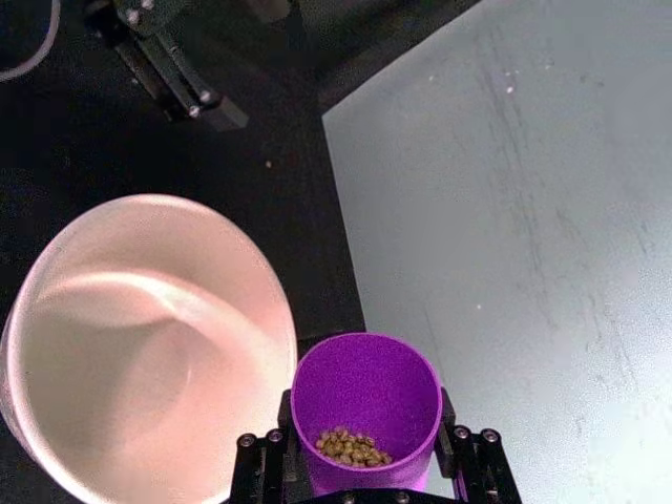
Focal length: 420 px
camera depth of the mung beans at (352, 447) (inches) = 6.6
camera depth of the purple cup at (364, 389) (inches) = 6.6
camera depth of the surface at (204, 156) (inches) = 13.0
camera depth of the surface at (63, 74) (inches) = 10.1
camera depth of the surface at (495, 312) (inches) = 25.9
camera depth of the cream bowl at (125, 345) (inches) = 8.7
